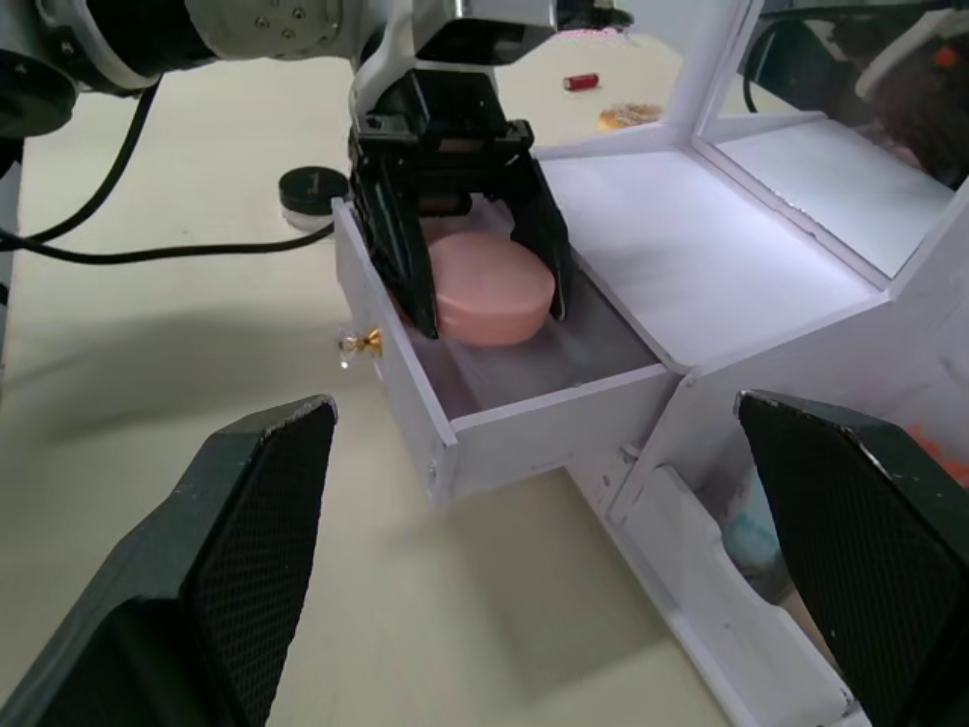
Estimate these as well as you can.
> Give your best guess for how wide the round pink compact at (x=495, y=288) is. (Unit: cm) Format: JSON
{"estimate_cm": 4.8}
